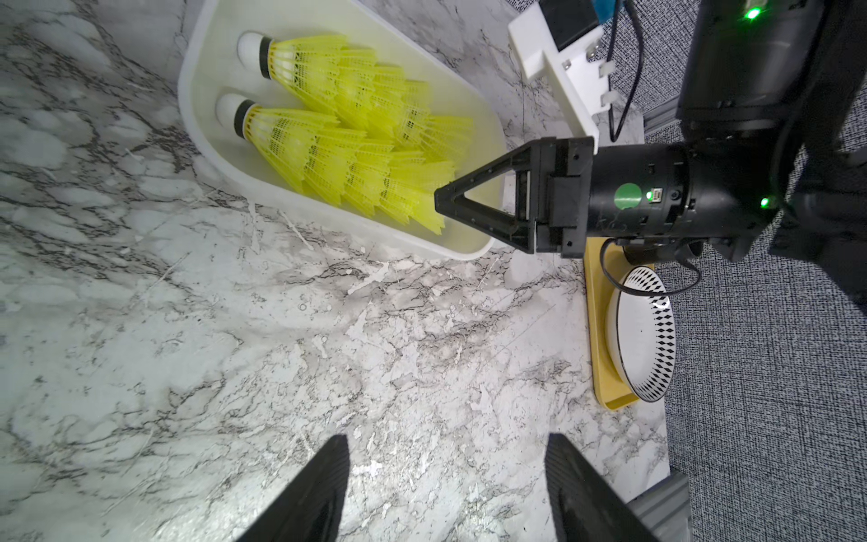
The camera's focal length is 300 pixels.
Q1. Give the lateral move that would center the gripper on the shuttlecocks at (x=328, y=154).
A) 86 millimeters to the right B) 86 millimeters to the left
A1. B

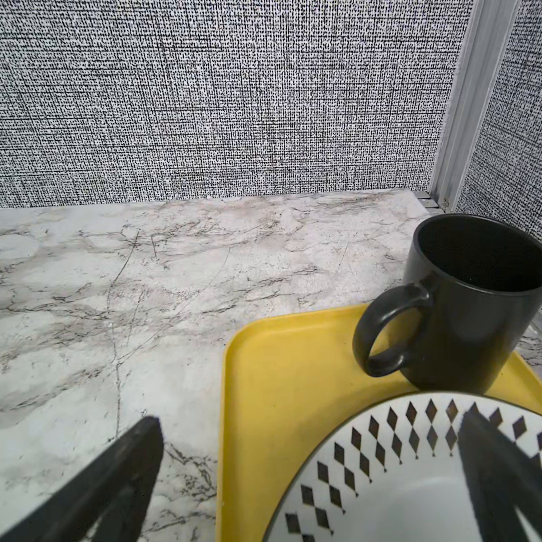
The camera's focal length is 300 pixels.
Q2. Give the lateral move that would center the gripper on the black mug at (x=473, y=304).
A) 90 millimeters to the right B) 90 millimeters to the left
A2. A

